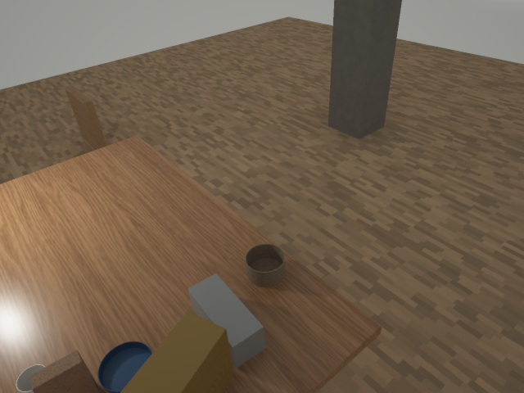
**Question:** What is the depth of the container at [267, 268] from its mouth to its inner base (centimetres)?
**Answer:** ~4.9cm

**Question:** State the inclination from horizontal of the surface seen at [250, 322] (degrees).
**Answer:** ~0°

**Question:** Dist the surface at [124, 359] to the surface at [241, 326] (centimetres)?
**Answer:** ~25.7cm

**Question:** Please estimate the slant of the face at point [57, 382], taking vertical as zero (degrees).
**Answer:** ~0°

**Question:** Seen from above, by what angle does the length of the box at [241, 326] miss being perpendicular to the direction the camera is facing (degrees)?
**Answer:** ~54°

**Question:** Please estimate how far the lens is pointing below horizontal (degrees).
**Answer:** ~36°

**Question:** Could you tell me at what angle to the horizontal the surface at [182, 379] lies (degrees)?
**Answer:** ~0°

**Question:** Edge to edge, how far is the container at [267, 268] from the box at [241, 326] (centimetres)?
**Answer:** ~7.8cm

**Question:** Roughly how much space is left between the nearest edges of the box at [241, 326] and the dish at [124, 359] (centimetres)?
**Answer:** ~12.1cm

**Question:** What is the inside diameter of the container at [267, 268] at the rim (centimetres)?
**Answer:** ~9.4cm

